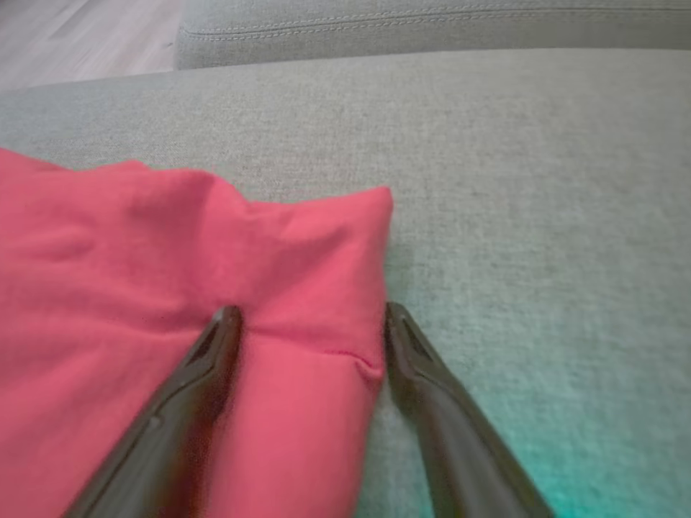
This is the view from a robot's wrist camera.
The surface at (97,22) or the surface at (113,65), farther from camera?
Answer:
The surface at (97,22)
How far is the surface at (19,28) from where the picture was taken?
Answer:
131.9 centimeters
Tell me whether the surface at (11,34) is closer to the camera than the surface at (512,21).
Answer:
No
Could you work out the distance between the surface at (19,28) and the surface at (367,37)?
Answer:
183.6 centimeters
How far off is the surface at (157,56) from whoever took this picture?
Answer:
100.4 centimeters
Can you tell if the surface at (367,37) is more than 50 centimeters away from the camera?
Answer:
No
